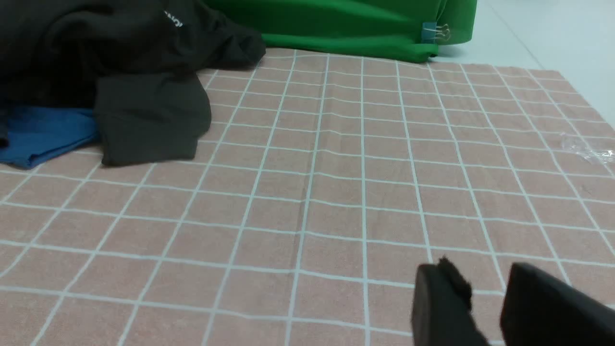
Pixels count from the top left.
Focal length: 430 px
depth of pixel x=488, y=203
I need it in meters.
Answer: 0.392 m
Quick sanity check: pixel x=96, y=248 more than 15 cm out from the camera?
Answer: yes
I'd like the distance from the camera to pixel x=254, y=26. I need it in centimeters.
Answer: 62.2 cm
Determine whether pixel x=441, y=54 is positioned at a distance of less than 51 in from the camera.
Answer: yes
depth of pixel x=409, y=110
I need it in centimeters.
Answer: 52.6 cm
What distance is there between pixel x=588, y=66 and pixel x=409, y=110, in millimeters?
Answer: 305 mm
